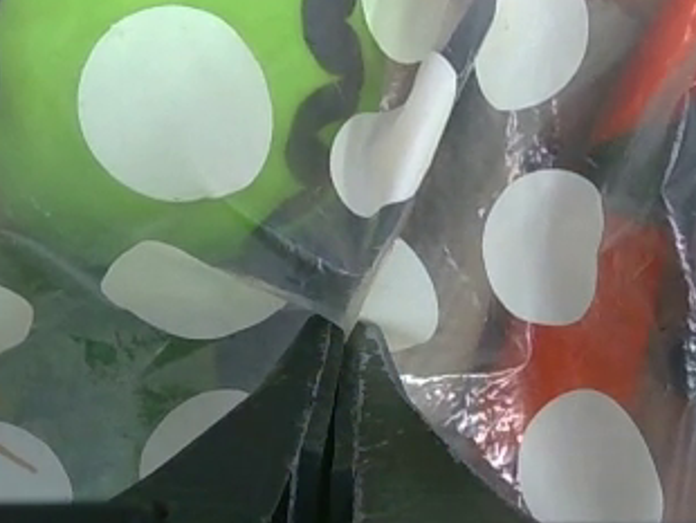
Q: Say whether pixel (598, 434) is located less than 40 centimetres from the camera that shot this. Yes or no?
A: Yes
Q: If I'm looking through this camera, how far away is pixel (676, 142) (cm)? Answer in a sentence.
A: Relative to the camera, pixel (676, 142) sits at a depth of 15.6 centimetres.
Q: What's the distance to pixel (122, 456) from the camera position (cm)? Tell me briefly.
A: The camera's distance to pixel (122, 456) comes out to 15.2 centimetres.
